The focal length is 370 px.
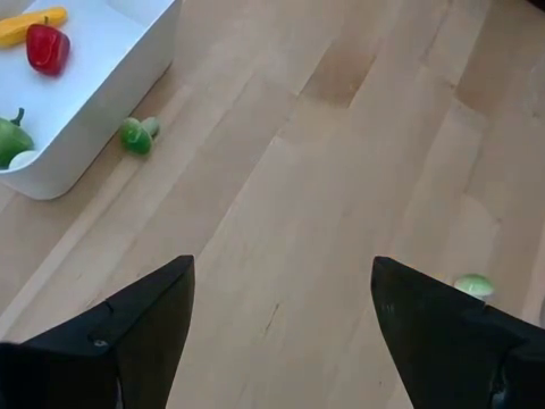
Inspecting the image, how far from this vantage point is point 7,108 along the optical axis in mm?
277

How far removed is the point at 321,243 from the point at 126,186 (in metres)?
0.168

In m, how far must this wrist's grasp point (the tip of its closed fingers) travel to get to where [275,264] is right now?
0.194

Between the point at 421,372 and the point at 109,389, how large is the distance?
64 millimetres

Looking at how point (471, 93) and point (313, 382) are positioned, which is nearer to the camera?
point (313, 382)

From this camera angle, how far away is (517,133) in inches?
16.29

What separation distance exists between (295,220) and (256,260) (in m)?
0.049

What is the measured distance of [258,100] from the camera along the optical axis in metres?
0.341

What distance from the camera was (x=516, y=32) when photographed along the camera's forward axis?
0.461 metres

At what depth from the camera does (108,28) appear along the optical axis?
0.318m

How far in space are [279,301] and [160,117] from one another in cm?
18.4

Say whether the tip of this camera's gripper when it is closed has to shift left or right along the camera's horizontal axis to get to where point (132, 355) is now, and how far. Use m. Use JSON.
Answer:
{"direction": "left", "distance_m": 0.029}

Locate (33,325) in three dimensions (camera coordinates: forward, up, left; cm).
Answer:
(24.5, -8.5, 16.8)

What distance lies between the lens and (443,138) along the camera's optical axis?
0.385m

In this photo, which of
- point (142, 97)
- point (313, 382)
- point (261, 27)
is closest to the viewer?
point (313, 382)

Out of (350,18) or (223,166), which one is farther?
(350,18)

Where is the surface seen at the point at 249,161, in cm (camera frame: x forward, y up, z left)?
(32.2, 3.7, 2.1)

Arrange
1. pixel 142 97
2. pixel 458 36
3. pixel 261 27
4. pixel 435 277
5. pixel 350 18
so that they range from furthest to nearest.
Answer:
pixel 458 36, pixel 350 18, pixel 261 27, pixel 435 277, pixel 142 97

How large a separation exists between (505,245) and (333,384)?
0.722 feet

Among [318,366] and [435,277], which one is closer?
[318,366]

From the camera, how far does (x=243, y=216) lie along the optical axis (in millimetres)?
307

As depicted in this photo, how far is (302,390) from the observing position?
0.921ft

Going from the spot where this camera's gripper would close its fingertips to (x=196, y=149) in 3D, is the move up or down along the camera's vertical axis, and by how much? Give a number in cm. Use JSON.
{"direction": "up", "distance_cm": 6.7}

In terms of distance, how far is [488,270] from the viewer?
0.354 m

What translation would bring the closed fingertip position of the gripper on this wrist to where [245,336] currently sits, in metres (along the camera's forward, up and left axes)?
(0.171, -0.081, 0.025)

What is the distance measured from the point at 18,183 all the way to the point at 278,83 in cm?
23.4

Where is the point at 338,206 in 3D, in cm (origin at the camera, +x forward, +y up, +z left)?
(33.2, -0.2, -5.8)
